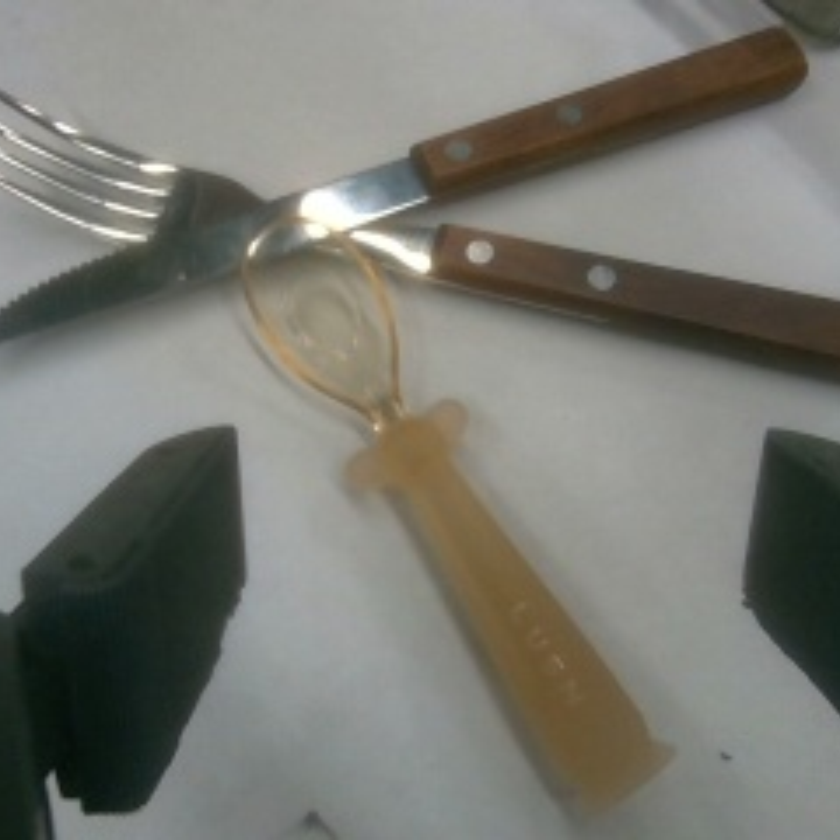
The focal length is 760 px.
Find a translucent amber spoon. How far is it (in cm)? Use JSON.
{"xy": [316, 288], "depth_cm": 17.2}
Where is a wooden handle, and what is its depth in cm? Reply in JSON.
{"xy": [750, 71], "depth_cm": 17.9}
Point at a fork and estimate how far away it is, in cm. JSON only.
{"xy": [85, 180], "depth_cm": 18.3}
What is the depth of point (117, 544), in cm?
7.1
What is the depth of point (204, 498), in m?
0.09
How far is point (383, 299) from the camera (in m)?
0.17
